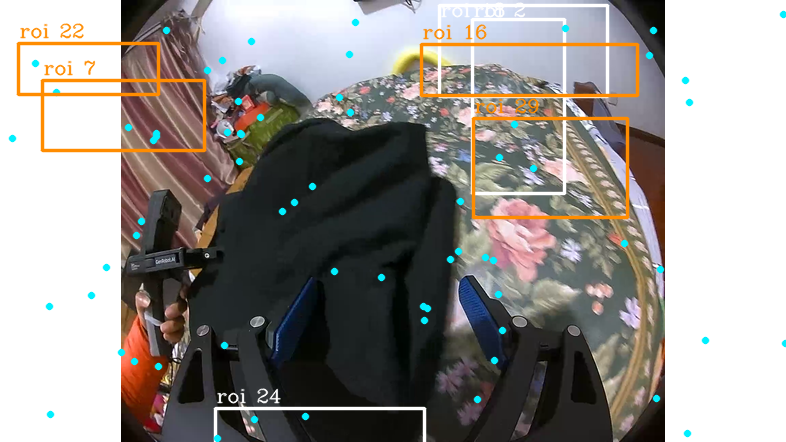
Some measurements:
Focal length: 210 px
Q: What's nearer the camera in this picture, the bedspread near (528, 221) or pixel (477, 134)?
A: the bedspread near (528, 221)
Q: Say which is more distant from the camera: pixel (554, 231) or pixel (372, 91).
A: pixel (372, 91)
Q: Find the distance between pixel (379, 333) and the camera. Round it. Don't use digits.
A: ten centimetres
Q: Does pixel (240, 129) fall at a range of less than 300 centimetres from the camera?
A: yes
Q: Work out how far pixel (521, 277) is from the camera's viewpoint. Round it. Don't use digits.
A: ten centimetres
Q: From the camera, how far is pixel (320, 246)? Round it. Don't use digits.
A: thirteen centimetres
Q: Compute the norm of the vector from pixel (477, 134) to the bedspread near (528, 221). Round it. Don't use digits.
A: twenty-two centimetres
